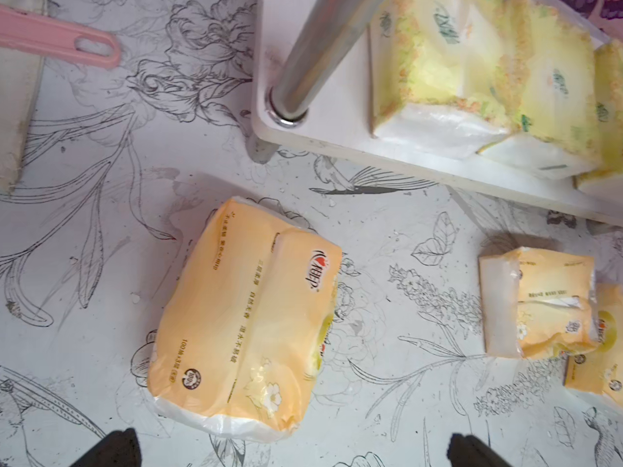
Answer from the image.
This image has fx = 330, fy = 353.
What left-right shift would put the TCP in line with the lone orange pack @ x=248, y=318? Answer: 30 mm to the left
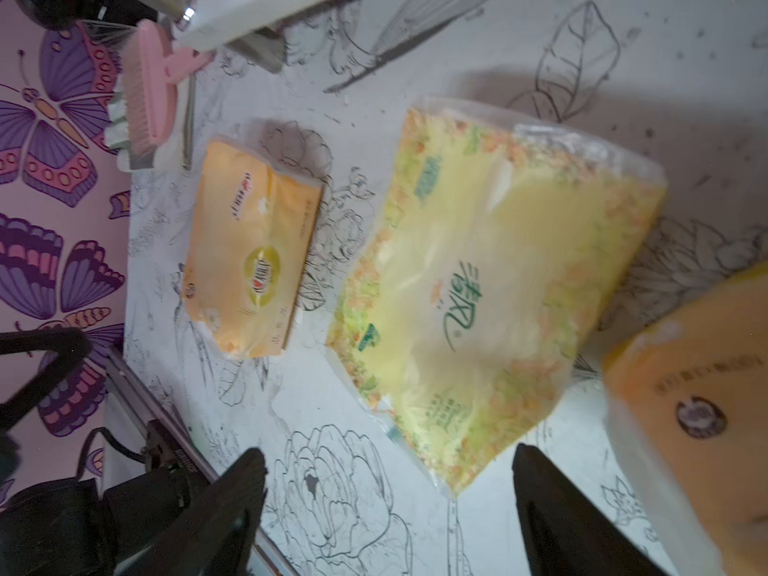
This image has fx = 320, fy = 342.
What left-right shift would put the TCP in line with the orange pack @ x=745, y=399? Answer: 88 mm to the right
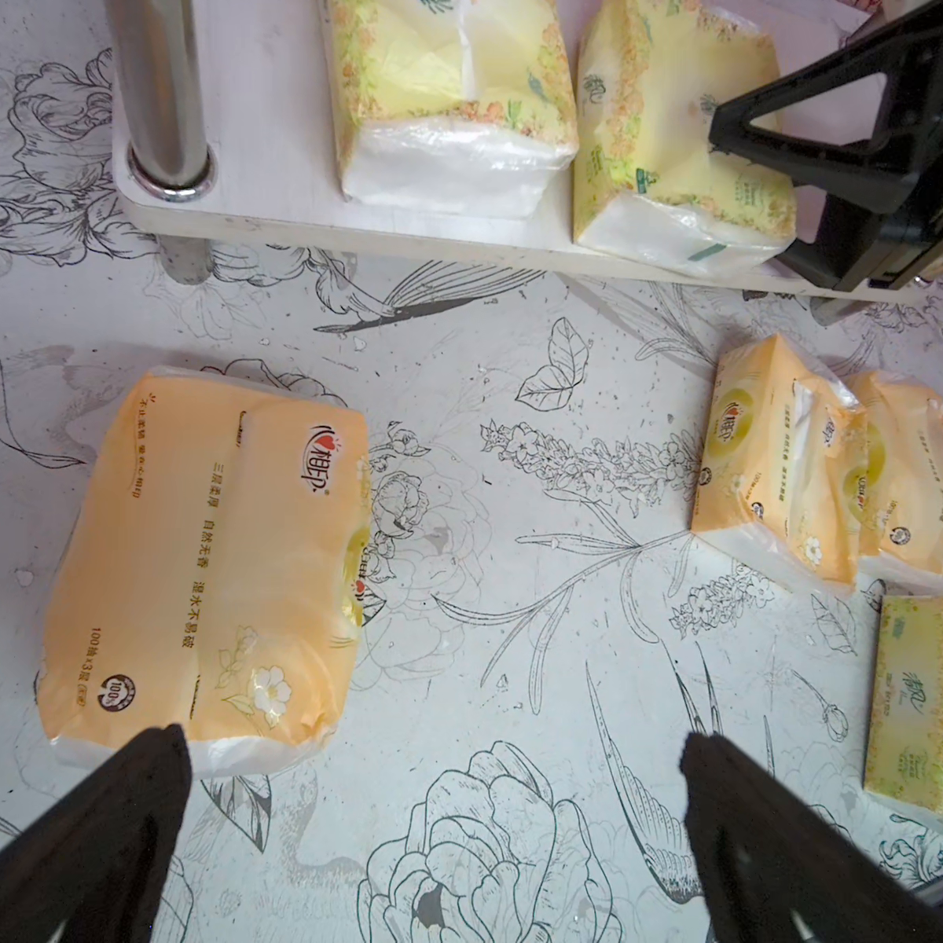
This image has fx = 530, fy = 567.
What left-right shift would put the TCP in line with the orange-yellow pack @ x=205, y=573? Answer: 84 mm to the left
